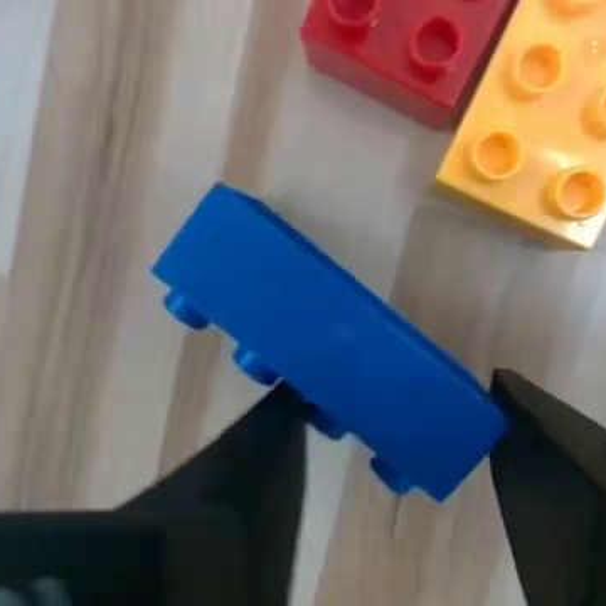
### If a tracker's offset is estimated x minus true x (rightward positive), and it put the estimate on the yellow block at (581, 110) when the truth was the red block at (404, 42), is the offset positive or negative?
positive

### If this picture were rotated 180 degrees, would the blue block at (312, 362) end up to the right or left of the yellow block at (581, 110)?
right

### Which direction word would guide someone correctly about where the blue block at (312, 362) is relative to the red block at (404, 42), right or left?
left

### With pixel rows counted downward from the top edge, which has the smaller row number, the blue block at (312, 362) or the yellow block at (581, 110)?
the yellow block

